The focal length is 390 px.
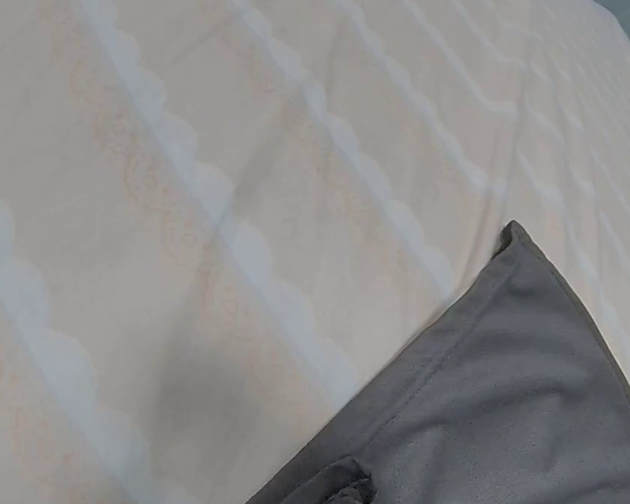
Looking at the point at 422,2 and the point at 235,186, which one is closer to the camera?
the point at 235,186

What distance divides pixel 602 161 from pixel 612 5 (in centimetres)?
124.6

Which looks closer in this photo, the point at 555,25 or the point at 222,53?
the point at 222,53

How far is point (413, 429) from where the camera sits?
0.143 m

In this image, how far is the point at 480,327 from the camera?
6.85 inches

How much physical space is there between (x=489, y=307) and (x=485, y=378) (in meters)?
0.038

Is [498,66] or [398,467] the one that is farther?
[498,66]

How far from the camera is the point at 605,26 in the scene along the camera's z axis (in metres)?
0.713

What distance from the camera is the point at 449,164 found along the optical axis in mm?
228

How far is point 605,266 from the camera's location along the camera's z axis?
0.873 ft

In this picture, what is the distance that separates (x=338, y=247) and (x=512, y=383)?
0.359 ft

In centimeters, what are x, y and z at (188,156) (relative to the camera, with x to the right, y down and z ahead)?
(-5.3, -4.0, 16.4)

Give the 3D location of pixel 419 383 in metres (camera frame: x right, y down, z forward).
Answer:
(0.043, 0.055, 0.152)

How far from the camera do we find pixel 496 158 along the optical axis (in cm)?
25.1

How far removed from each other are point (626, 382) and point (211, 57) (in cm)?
33.6

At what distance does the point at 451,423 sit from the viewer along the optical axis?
149 mm

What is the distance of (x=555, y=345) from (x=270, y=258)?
166mm

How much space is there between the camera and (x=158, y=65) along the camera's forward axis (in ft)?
0.580

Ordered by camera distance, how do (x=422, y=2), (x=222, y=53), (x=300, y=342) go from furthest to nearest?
(x=422, y=2)
(x=222, y=53)
(x=300, y=342)

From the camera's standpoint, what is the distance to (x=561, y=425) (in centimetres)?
17.3

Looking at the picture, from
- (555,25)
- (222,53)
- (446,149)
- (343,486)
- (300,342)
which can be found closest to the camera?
(343,486)

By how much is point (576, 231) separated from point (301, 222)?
229 millimetres

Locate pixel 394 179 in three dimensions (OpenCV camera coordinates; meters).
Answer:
(0.041, -0.039, 0.203)
